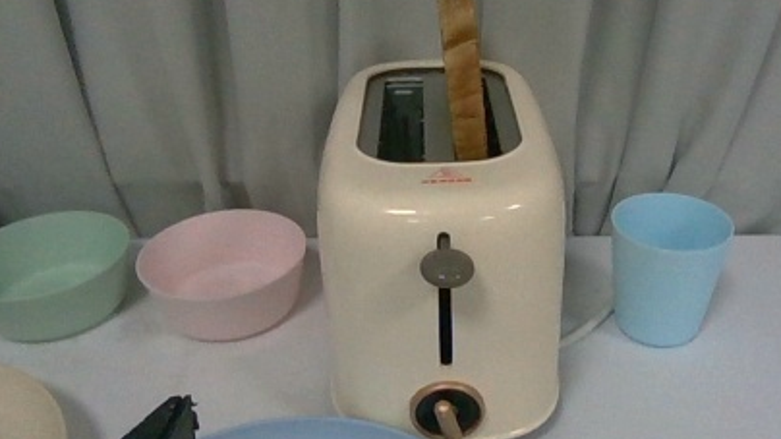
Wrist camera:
1. Give the straight-line distance between the toaster at (445, 265) and the tool tip. Give it in meters.
~0.25 m
